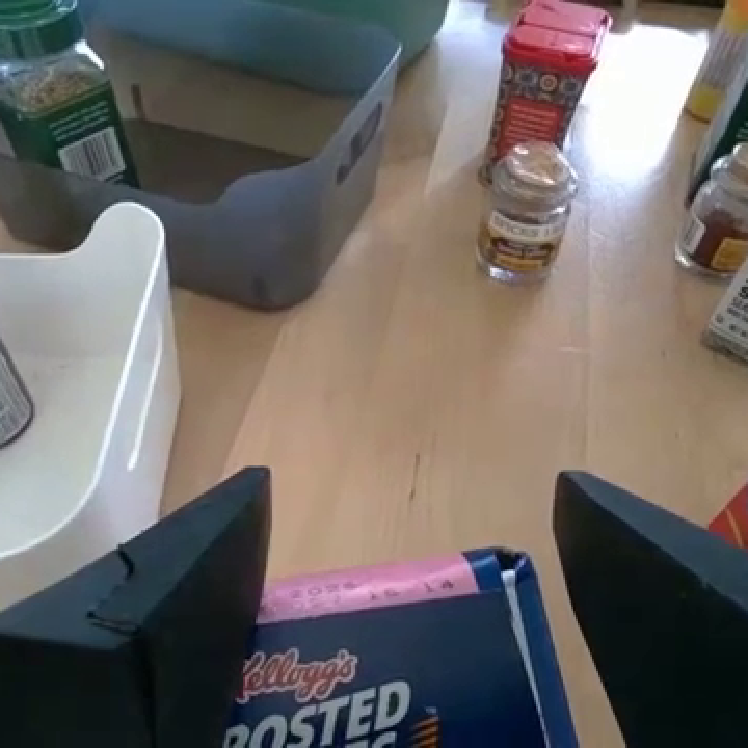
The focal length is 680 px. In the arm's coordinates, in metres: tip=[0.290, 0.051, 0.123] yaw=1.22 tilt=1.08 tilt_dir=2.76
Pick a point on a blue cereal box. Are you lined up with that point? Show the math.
Blue cereal box: at (385, 665)
Where the gripper would land if lowered straight down: (366, 727)
Offset right in the picture ≈ -0.005 m (measured in the arm's xy plane; from this camera angle, the point appears right of the landing spot)
Offset up in the picture ≈ -0.024 m (measured in the arm's xy plane; from this camera angle, the point appears above the landing spot)
Picture right, in the arm's axes = (cos(yaw), sin(yaw)) = (cos(1.22), sin(1.22)) = (0.344, 0.939)
Picture up, in the arm's axes = (-sin(yaw), cos(yaw)) = (-0.939, 0.344)
Move = offset right × picture right + offset up × picture up = -0.005 × (0.344, 0.939) + (-0.024) × (-0.939, 0.344) = (0.021, -0.013) m
Target = tip + move = (0.290, 0.051) + (0.021, -0.013) = (0.311, 0.038) m
Distance to move = √(0.021² + (-0.013)²) = 0.025 m
Lined up (within 0.02 m)? 0.025 ≥ 0.02, so no
